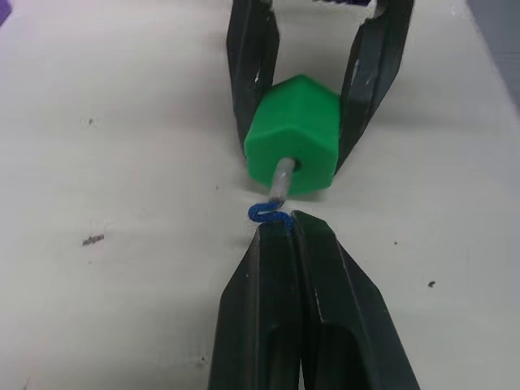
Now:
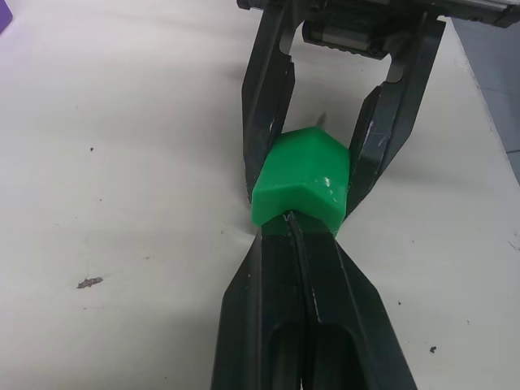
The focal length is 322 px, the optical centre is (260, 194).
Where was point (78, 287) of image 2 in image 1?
[83, 244]
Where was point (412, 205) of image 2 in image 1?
[407, 150]
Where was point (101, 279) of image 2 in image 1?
[105, 236]
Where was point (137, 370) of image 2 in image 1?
[142, 316]
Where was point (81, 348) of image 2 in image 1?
[90, 299]
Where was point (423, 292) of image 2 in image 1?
[420, 230]
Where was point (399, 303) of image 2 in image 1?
[395, 243]
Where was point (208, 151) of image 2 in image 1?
[201, 116]
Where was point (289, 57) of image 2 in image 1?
[269, 5]
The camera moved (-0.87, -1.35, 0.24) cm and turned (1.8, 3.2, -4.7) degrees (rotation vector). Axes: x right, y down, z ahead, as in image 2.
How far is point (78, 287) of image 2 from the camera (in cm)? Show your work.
Match in image 1: (83, 244)
Lens distortion: small
With the camera's turn undone = (83, 244) rotated by (-1.8, -3.2, 4.7) degrees = (54, 240)
Disparity in y = 240 - 287 = -47 px
Pixels from centre = 240 - 194 = 46 px
Depth = (focal length * move down - pixels from centre * move ahead) / disparity = (322 * (-1.35) - 46 * 0.24) / (-47) = (-434.7 - 11.04) / (-47) = -445.74 / (-47) = 9.5 cm
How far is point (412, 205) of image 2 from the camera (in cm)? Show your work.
Match in image 1: (407, 150)
Lens distortion: small
With the camera's turn undone = (407, 150) rotated by (-1.8, -3.2, 4.7) degrees = (388, 172)
Disparity in y = 172 - 205 = -33 px
Pixels from centre = 172 - 194 = -22 px
Depth = (focal length * move down - pixels from centre * move ahead) / disparity = (322 * (-1.35) - (-22) * 0.24) / (-33) = (-434.7 - (-5.28)) / (-33) = -429.42 / (-33) = 13.0 cm
